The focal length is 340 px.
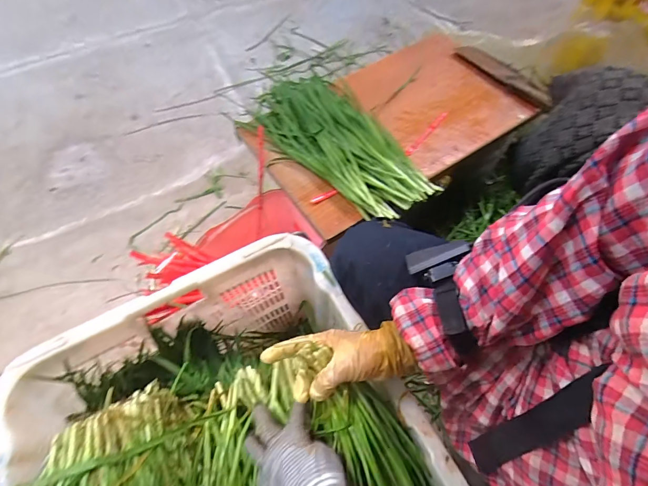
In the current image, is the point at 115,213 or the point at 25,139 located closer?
the point at 115,213

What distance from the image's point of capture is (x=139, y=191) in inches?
45.13

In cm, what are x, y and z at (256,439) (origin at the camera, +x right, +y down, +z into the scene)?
(-8.3, 24.2, 42.2)

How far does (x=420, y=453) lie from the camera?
0.408 metres

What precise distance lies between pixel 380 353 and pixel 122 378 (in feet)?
1.448

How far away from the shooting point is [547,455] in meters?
0.337

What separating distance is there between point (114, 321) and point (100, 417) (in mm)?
124

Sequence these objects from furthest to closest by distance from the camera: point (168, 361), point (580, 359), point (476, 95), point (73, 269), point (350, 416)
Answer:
point (73, 269), point (476, 95), point (168, 361), point (350, 416), point (580, 359)

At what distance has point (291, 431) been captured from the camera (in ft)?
1.269

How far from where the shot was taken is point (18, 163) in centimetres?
120.4

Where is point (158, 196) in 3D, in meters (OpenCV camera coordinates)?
(-0.524, -0.147, 1.081)

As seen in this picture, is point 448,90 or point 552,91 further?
point 448,90

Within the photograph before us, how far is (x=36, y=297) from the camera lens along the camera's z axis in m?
0.928

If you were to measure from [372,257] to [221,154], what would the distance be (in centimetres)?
96.6

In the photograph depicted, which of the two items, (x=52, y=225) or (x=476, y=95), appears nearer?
(x=476, y=95)

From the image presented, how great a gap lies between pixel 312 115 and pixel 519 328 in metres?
0.593

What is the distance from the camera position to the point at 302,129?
709mm

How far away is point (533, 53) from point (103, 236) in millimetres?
1435

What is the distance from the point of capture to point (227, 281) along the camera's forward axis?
546 millimetres

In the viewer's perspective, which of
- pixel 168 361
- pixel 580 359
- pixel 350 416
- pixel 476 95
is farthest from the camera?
pixel 476 95

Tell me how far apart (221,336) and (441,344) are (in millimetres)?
427

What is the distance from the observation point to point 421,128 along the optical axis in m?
0.747

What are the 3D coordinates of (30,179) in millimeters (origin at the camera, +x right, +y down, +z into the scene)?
(-1044, -226, 1219)
